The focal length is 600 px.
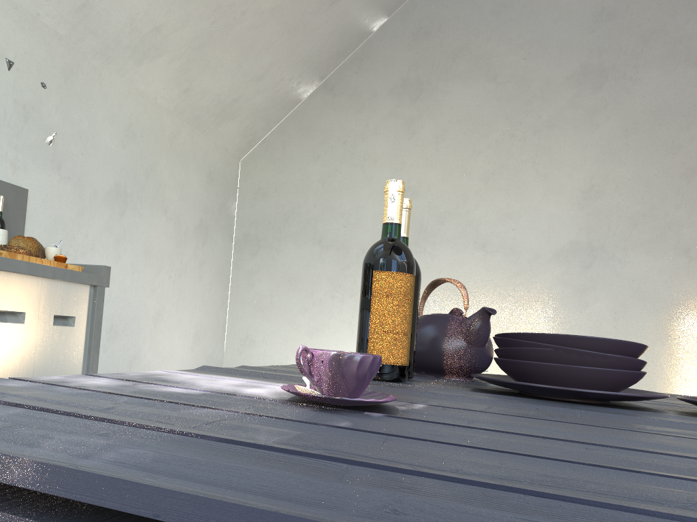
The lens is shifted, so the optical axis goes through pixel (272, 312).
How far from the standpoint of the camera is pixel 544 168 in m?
4.38

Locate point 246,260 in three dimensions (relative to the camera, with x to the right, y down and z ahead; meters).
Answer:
(-0.24, -0.45, 5.24)

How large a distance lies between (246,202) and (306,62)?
1.26 metres

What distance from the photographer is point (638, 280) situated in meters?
4.11

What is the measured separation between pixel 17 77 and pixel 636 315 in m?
4.11

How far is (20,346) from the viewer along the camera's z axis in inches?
93.7

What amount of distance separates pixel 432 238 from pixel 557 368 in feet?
12.8

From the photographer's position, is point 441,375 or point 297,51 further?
point 297,51

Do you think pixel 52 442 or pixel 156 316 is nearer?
pixel 52 442

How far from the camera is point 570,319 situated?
14.0 ft

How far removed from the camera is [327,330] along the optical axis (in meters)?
4.92

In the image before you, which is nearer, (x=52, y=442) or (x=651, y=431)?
(x=52, y=442)

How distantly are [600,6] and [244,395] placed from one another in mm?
4978

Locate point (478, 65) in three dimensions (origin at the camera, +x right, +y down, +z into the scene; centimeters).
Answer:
(160, -191, 460)

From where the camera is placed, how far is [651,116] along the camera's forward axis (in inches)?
163

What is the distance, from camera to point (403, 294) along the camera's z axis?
0.99m

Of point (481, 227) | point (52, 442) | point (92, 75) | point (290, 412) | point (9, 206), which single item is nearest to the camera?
point (52, 442)

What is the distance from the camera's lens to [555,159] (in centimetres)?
436

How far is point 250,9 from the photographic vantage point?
389 centimetres

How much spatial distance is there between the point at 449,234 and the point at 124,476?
462cm

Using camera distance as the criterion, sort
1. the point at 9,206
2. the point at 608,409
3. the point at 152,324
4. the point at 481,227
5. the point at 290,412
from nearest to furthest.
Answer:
the point at 290,412 < the point at 608,409 < the point at 9,206 < the point at 152,324 < the point at 481,227

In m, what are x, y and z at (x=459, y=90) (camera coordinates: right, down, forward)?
(1.46, -1.73, 4.65)

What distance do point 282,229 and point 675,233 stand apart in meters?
2.88
